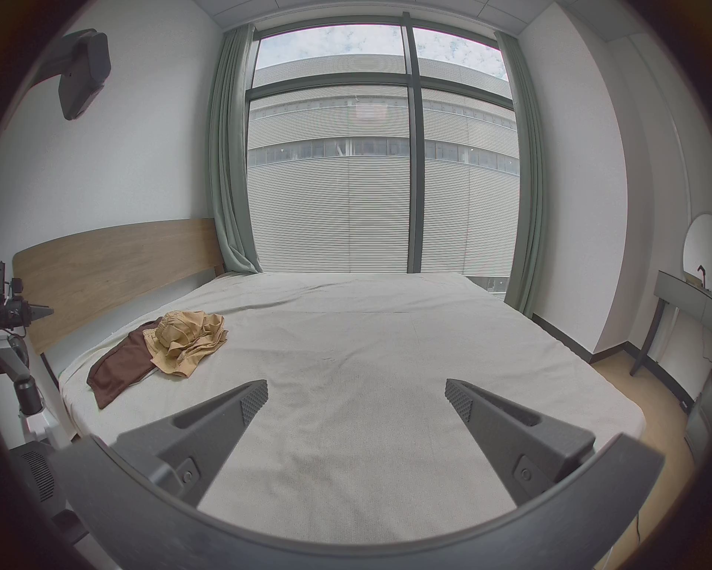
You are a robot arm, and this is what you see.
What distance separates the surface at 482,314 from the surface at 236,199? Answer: 1.75 meters.
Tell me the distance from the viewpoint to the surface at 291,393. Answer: 0.40 meters.
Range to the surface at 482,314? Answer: 0.75 meters.
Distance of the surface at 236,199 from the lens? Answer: 1.26 meters.
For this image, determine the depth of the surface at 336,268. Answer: 1.58 meters.
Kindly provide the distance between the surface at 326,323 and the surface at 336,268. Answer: 0.91 meters.
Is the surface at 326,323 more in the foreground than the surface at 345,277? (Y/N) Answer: Y.
